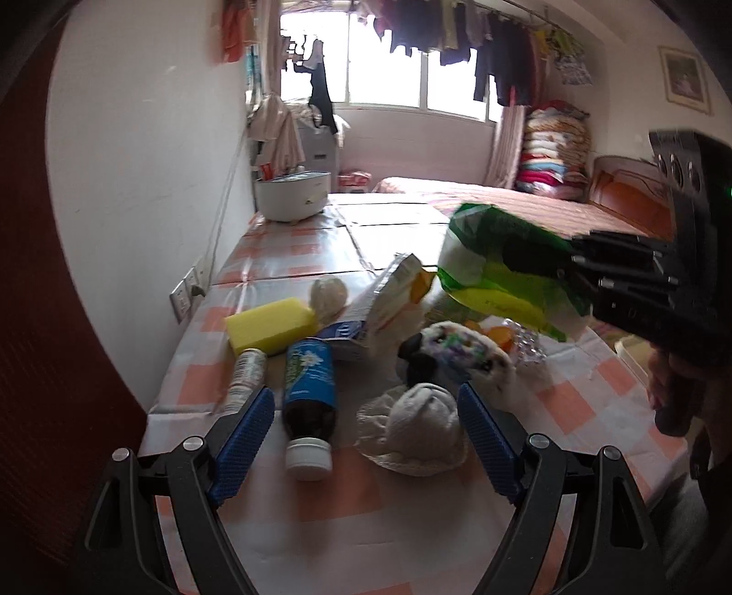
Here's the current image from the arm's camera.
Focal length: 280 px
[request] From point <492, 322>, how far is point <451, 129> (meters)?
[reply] around 2.889 m
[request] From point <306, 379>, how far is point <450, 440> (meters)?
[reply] around 0.111 m
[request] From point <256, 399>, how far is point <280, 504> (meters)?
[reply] around 0.108 m
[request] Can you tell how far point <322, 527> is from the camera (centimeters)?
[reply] around 13.9 cm
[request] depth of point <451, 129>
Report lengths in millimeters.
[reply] around 2384 mm
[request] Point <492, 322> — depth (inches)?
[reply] around 13.1 in
